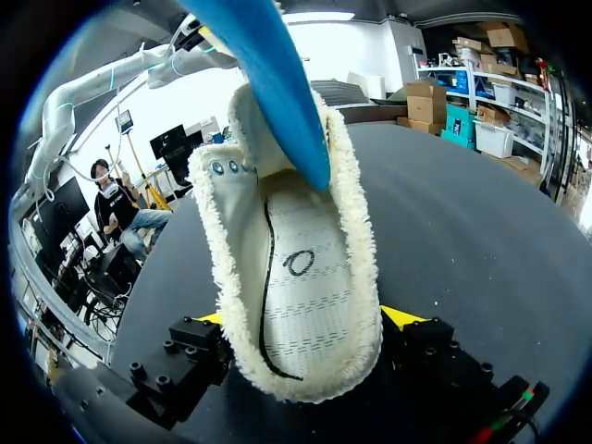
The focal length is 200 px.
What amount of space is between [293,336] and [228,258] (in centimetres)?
4.5

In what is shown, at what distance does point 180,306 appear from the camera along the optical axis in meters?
0.136

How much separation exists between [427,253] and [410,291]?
0.134 feet

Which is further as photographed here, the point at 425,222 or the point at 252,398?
the point at 425,222

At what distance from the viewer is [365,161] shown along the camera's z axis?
30.8cm

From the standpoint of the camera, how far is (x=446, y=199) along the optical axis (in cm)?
18.5

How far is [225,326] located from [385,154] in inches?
14.60

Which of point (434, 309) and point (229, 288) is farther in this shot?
point (434, 309)

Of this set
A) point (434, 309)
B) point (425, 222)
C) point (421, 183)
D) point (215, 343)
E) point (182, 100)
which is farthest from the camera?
point (182, 100)

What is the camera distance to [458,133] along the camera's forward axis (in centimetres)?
97.2

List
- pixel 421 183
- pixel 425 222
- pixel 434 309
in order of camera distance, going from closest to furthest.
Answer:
1. pixel 434 309
2. pixel 425 222
3. pixel 421 183

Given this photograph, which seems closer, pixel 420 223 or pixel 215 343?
pixel 215 343

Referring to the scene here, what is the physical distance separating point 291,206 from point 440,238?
0.130m

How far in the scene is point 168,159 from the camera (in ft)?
6.698

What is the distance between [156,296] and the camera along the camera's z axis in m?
0.149

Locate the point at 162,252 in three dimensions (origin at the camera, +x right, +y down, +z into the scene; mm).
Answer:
(-201, 22, 211)

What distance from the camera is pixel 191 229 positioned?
0.240 metres

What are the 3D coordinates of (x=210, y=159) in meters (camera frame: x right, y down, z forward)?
(-0.054, -0.042, 0.091)

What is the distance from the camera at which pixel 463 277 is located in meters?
0.108

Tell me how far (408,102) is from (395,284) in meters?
2.028

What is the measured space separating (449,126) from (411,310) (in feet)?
5.341

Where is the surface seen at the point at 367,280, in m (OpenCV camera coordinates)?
(0.023, 0.017, 0.072)

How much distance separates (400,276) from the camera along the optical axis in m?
0.125
